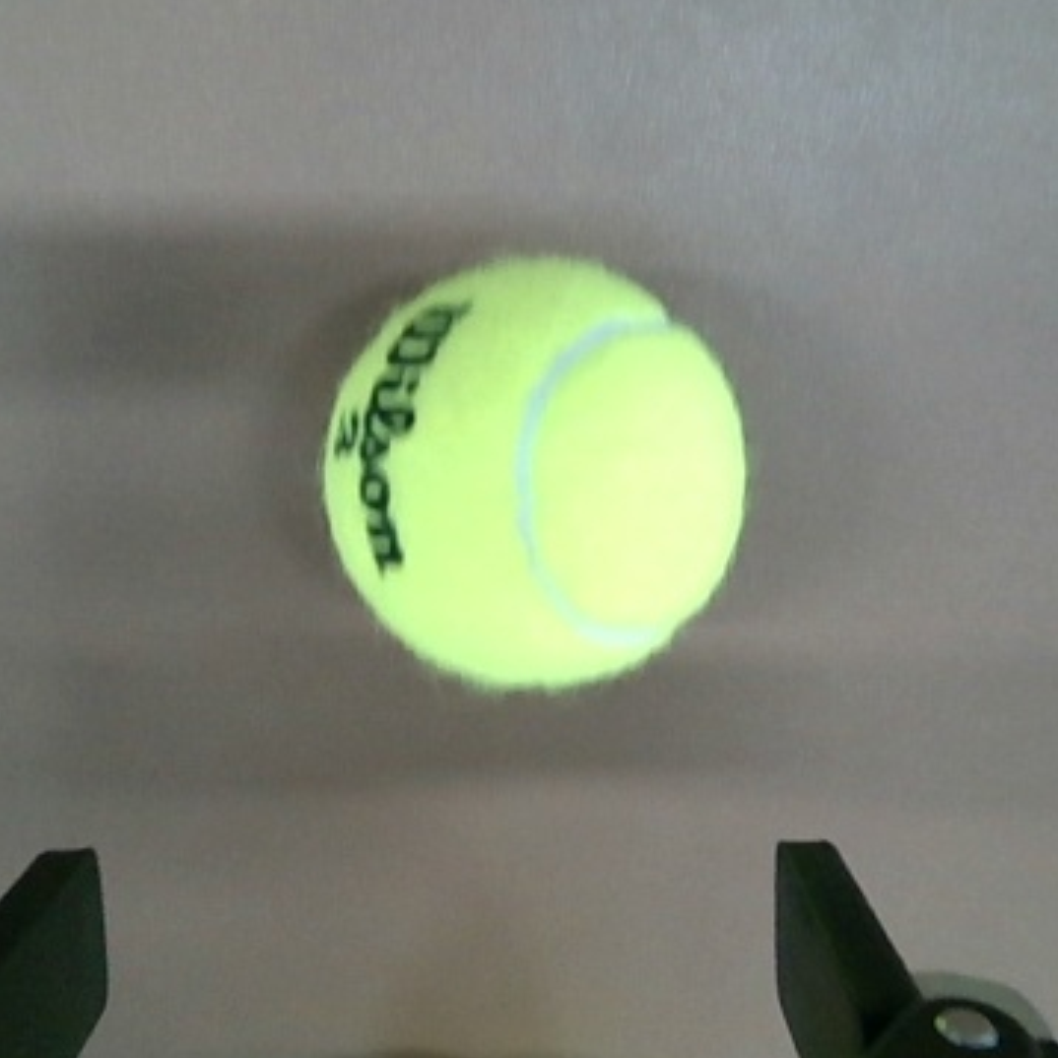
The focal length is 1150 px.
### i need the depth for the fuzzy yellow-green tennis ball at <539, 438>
6.0 inches

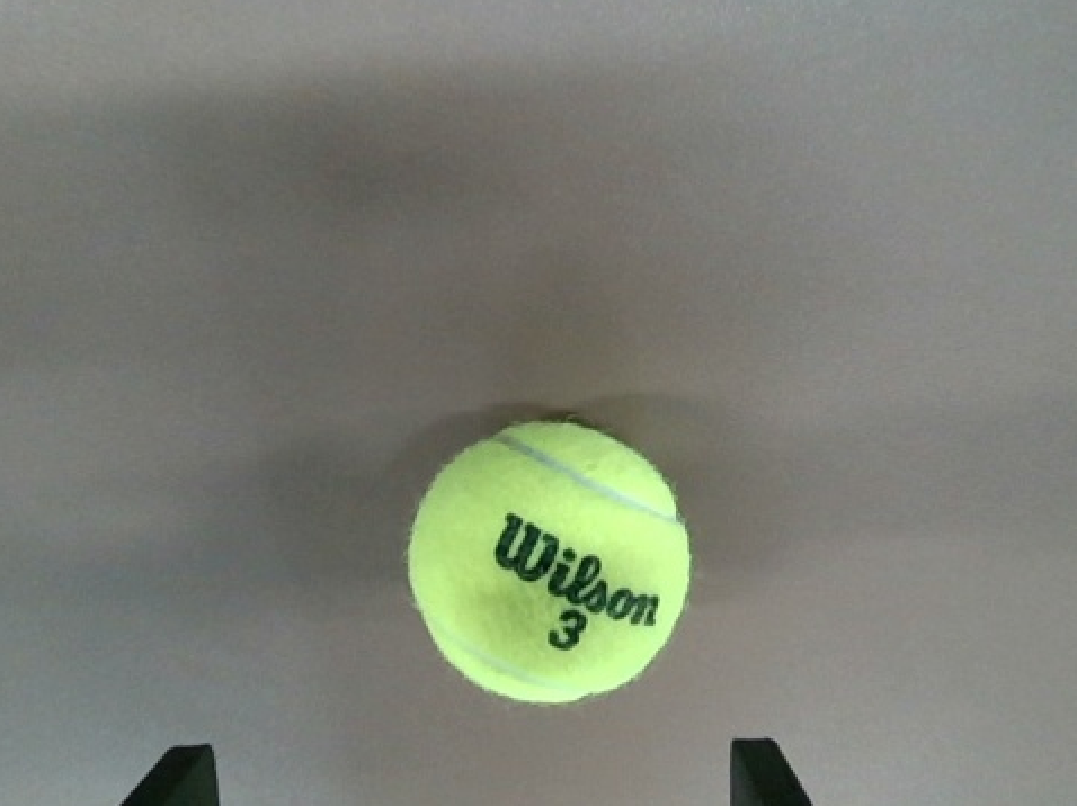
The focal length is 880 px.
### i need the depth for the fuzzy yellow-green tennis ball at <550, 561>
7.5 inches

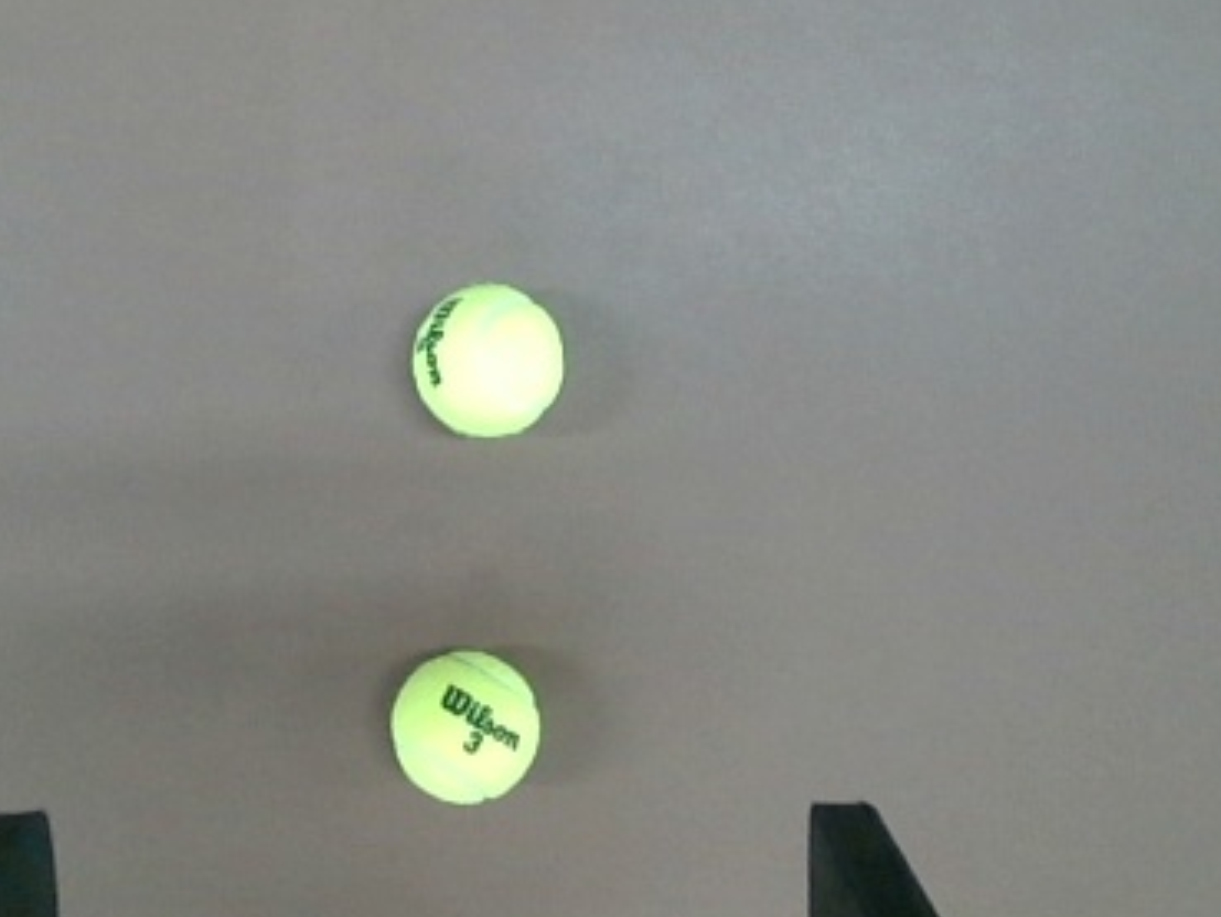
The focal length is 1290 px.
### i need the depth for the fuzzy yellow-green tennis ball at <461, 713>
22.6 inches

